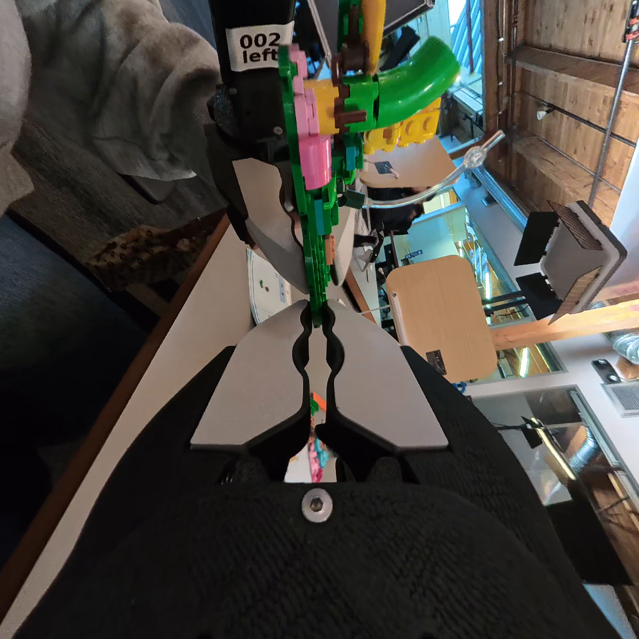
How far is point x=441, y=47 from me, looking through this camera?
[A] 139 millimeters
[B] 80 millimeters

[B] 80 millimeters

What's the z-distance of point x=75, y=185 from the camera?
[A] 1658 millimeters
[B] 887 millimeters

[B] 887 millimeters

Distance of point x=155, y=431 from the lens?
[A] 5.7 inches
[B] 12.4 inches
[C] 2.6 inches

[C] 2.6 inches

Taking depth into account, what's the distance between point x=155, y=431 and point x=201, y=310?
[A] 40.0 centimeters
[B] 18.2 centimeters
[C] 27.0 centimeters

[C] 27.0 centimeters

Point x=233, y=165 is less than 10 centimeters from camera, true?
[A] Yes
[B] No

[B] No

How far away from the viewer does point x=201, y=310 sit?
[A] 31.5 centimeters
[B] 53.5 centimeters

[A] 31.5 centimeters

